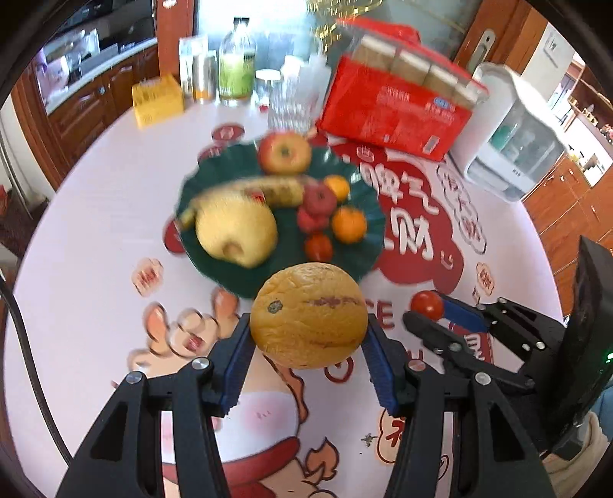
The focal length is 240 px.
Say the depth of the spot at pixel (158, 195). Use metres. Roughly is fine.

0.26m

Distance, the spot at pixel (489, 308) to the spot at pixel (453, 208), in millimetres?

287mm

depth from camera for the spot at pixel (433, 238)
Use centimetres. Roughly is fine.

31cm

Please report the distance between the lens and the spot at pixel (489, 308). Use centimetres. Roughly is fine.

14cm

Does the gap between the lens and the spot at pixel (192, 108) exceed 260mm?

yep

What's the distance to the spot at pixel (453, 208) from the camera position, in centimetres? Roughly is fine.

36cm

